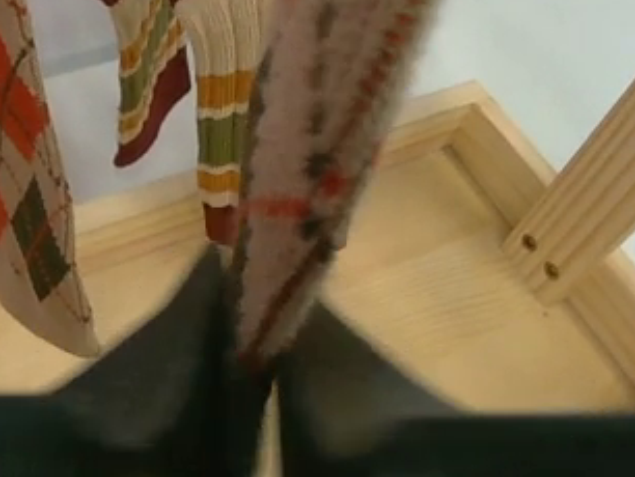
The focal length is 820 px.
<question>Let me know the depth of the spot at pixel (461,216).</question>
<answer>52.5 centimeters</answer>
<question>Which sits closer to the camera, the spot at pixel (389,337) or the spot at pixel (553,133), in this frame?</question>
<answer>the spot at pixel (389,337)</answer>
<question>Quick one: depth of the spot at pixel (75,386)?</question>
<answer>8.5 centimeters</answer>
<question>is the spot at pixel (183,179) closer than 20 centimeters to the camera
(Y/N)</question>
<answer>N</answer>
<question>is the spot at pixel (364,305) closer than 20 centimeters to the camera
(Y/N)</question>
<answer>N</answer>
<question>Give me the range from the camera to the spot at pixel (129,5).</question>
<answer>29.2 centimeters</answer>
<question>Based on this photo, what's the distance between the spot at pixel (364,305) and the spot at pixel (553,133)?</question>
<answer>22.1 centimeters</answer>
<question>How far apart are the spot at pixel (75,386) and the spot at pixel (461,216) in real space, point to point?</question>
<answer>45.6 centimeters</answer>
